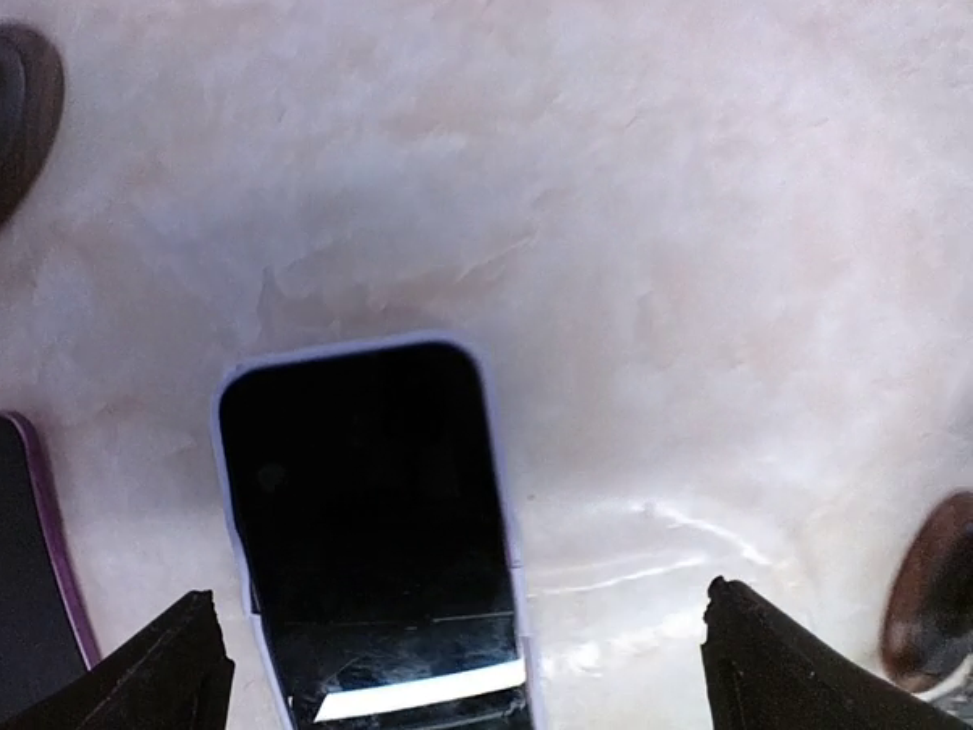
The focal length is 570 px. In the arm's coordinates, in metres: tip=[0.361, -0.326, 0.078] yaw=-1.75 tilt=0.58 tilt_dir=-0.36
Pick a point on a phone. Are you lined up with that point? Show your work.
Phone: pixel (367, 516)
Spot straight below the gripper: (441, 558)
Error right in the image ≈ -0.018 m
Error up in the image ≈ 0.012 m
Image right, in the arm's axes = (cos(yaw), sin(yaw)) = (cos(-1.75), sin(-1.75)) = (-0.178, -0.984)
Image up, in the arm's axes = (-sin(yaw), cos(yaw)) = (0.984, -0.178)
Move = error right × image right + error up × image up = -0.018 × (-0.178, -0.984) + 0.012 × (0.984, -0.178) = (0.015, 0.016) m
New position = tip + move = (0.361, -0.326) + (0.015, 0.016) = (0.376, -0.310) m
Length of the move = √(0.015² + 0.016²) = 0.022 m
Lined up (within 0.02 m)? 0.022 ≥ 0.02, so no
